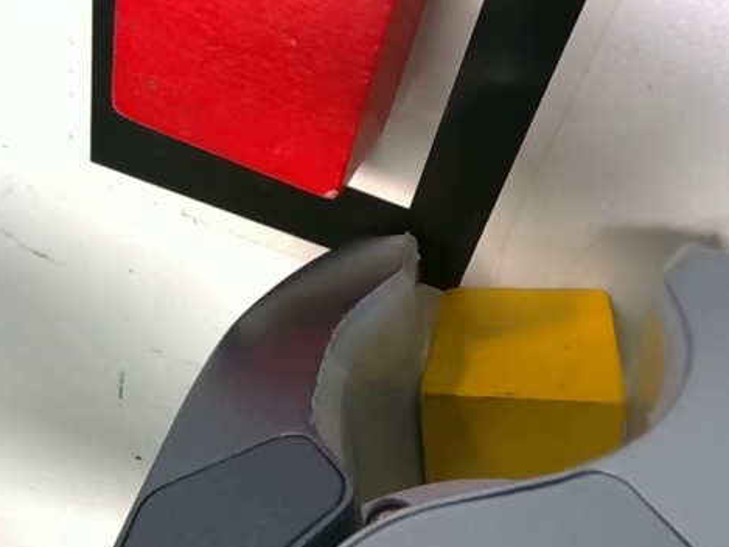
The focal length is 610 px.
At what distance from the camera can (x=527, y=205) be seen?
0.136m

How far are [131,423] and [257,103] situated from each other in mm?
147

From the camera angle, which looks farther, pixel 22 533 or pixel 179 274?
pixel 22 533

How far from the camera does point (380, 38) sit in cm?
8.7

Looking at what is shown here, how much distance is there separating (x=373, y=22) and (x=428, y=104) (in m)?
0.045

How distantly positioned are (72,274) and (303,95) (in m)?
0.115

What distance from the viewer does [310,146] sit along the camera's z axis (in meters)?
0.098

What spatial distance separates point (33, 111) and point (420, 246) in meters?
0.099

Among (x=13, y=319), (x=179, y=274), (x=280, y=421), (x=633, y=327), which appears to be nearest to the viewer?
(x=280, y=421)

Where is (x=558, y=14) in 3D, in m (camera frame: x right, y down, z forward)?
(0.037, -0.050, 0.115)

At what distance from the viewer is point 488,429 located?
11.9 centimetres

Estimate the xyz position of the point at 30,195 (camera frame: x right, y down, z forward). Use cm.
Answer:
(-8.8, -2.1, 16.7)

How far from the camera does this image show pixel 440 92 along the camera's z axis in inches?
5.03

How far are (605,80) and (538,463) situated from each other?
0.079 metres

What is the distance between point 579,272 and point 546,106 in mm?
40

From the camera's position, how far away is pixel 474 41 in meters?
0.121

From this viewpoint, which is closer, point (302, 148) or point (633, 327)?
point (302, 148)

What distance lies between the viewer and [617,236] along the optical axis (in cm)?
13.4

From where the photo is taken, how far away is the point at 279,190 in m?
0.149

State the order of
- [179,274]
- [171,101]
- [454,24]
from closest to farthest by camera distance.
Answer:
1. [171,101]
2. [454,24]
3. [179,274]

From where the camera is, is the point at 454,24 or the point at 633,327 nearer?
the point at 454,24

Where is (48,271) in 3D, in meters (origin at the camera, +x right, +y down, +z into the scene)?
(-0.090, 0.000, 0.179)

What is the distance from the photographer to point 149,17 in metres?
0.093
